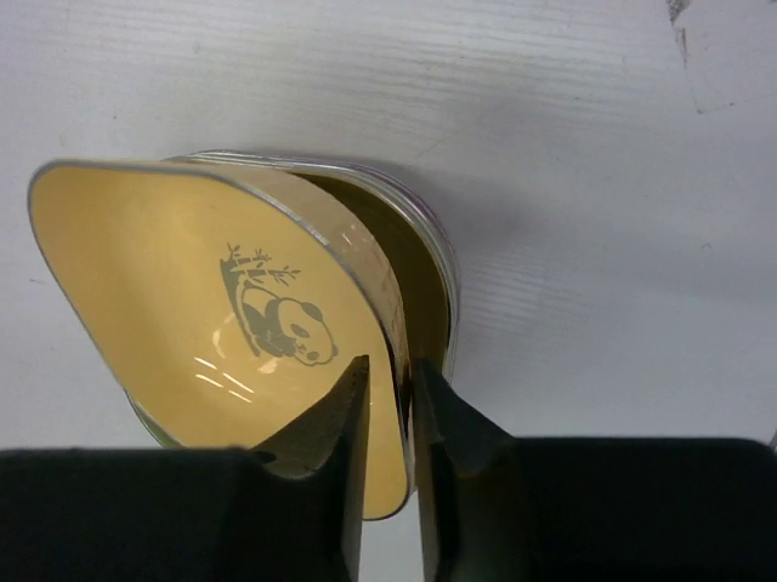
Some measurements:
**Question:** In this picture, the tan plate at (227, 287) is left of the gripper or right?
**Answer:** Left.

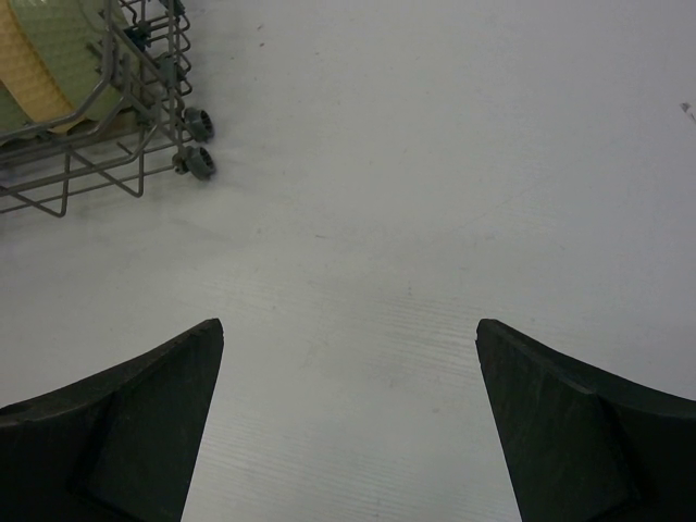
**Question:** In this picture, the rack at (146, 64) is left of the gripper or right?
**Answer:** Left.

